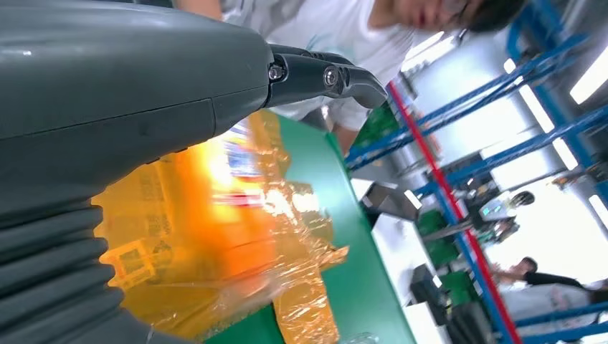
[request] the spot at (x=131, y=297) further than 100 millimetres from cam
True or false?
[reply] true
